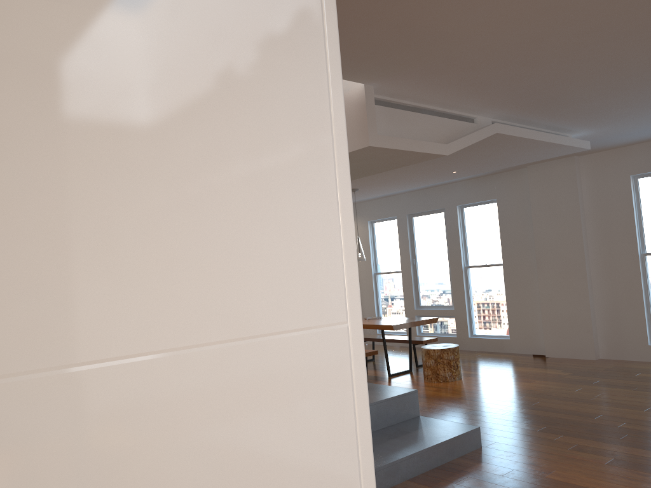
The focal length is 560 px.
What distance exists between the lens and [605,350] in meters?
7.38

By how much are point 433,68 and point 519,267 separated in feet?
17.2

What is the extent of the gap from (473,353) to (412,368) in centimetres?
136

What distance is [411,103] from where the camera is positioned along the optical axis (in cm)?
446

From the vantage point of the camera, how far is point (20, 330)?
58 cm

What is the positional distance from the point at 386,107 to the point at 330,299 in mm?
3628

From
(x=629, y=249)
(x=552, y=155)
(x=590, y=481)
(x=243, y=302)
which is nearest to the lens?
(x=243, y=302)

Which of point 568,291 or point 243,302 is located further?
point 568,291

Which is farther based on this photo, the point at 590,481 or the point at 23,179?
the point at 590,481

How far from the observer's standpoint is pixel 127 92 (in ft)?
2.23

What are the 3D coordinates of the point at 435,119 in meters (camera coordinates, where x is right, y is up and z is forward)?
(0.90, 1.02, 4.64)

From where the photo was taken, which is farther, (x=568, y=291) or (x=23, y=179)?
(x=568, y=291)

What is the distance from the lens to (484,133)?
4.85 meters

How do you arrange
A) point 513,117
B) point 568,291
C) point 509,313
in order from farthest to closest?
point 509,313
point 568,291
point 513,117

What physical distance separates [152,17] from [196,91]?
103mm

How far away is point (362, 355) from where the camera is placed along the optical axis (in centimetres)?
89

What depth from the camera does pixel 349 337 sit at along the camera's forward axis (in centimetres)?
87

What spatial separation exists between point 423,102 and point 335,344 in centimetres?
395

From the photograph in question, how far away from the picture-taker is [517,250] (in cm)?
832

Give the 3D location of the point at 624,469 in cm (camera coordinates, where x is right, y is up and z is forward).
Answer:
(192, -145, 362)

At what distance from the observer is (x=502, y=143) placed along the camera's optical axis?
5444mm

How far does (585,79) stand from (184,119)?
4242 mm

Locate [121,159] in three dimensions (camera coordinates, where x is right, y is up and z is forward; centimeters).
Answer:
(-24, 10, 67)
